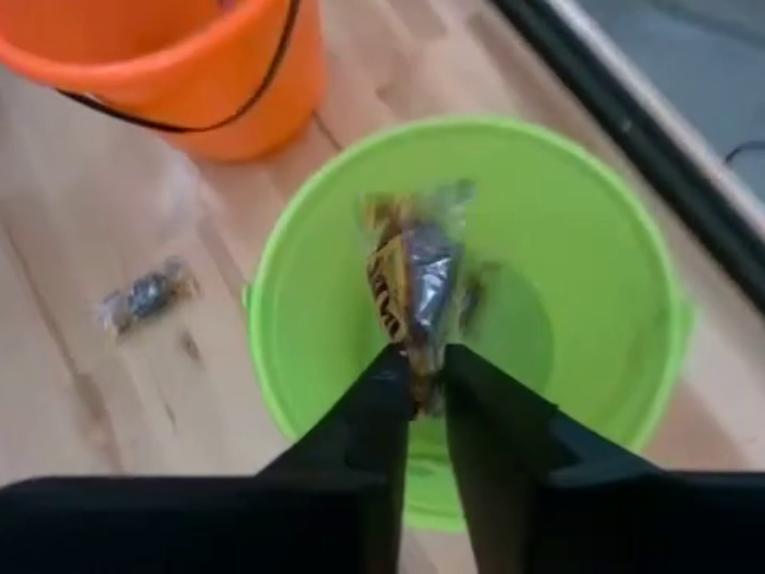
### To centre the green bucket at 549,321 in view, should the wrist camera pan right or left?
right

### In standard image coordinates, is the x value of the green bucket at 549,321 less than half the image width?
no

